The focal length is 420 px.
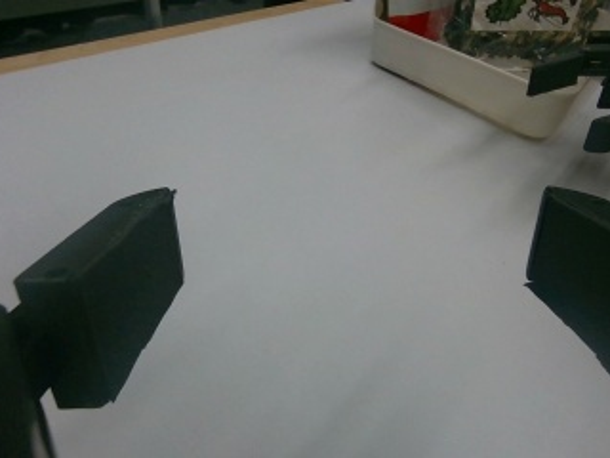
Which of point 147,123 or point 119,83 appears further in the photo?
point 119,83

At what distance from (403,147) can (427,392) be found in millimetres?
213

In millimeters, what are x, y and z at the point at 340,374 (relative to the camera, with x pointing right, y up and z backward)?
(17, -69, -195)

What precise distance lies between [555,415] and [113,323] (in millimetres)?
209

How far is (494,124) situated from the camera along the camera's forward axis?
394mm

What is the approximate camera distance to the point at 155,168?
0.949 ft

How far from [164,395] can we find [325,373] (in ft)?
0.233

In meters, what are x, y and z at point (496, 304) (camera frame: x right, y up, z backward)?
(0.112, -0.044, -0.236)

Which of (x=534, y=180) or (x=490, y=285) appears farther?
(x=534, y=180)

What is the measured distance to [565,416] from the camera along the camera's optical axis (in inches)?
7.50

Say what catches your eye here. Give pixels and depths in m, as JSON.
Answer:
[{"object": "white tray", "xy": [469, 73], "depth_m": 0.380}]

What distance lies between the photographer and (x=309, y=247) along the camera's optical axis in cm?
25.3

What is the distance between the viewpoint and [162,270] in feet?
0.278

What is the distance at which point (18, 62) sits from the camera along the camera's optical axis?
37.9 cm

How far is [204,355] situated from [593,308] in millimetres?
163

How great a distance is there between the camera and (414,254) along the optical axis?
257mm

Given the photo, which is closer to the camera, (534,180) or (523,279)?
(523,279)

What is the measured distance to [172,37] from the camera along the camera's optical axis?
459 mm
